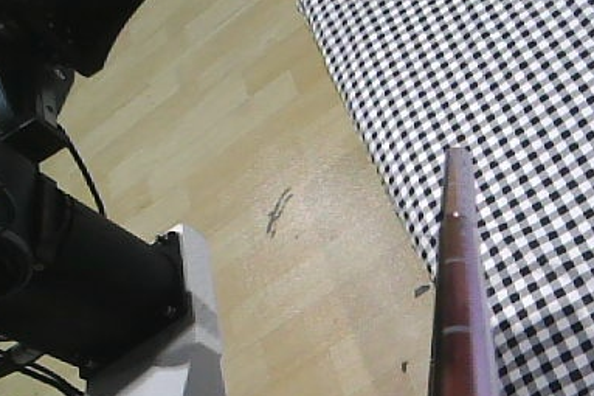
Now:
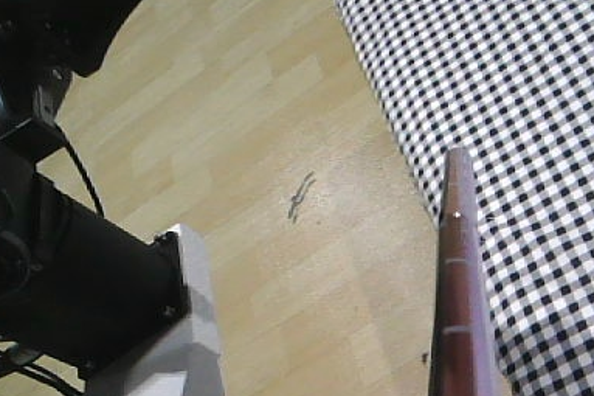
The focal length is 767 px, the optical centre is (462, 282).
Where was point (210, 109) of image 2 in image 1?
[186, 128]
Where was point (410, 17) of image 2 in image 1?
[378, 30]
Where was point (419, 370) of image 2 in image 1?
[399, 378]
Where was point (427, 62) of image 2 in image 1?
[396, 73]
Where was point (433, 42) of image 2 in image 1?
[401, 53]
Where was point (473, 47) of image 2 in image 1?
[440, 55]
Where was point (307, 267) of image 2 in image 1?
[286, 281]
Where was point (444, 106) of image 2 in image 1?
[413, 114]
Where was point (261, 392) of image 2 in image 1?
out of view
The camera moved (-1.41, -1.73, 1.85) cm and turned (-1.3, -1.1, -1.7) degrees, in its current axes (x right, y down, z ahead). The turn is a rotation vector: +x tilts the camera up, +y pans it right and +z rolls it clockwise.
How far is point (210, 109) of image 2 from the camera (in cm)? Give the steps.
Match in image 1: (186, 128)
Lens distortion: small
With the camera's turn undone = (186, 128) rotated by (1.3, 1.1, 1.7) degrees = (206, 103)
Disparity in y = 103 - 109 = -6 px, too small to triangulate
Depth ~ 209.8 cm
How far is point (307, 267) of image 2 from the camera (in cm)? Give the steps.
Match in image 1: (286, 281)
Lens distortion: small
With the camera's turn undone = (286, 281) rotated by (1.3, 1.1, 1.7) degrees = (302, 259)
Disparity in y = 259 - 267 = -8 px, too small to triangulate
Depth ~ 163.0 cm
